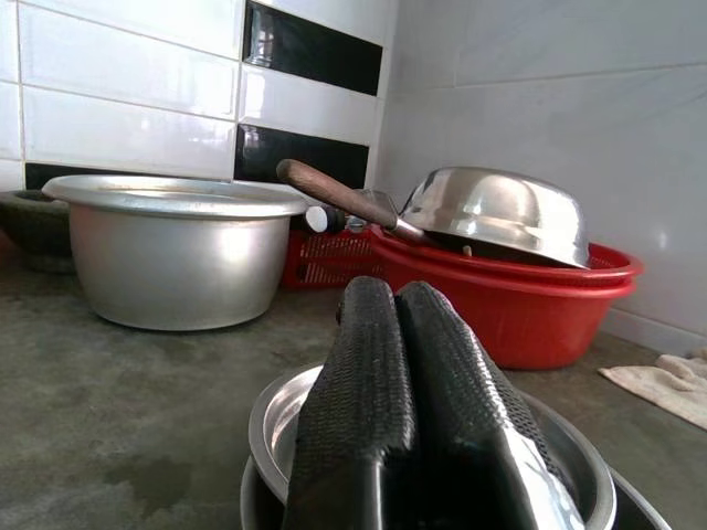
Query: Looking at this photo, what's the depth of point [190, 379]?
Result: 332 millimetres
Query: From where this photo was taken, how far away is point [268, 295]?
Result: 461 millimetres
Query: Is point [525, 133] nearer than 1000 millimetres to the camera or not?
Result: Yes
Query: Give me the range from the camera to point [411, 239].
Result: 401 millimetres
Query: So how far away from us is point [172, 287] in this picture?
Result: 382 millimetres
